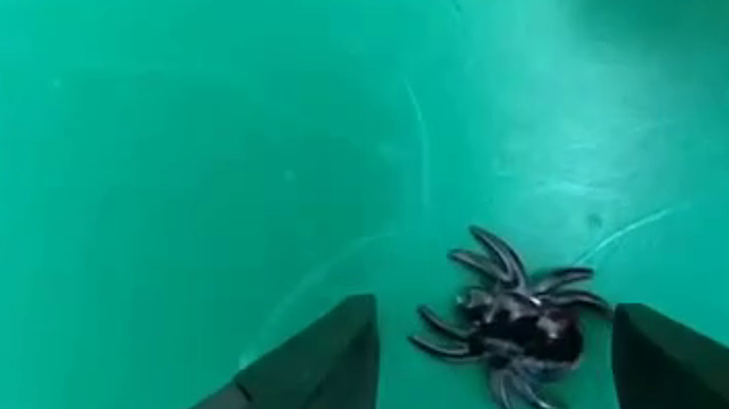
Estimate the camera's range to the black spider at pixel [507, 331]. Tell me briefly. Close to 109 mm.
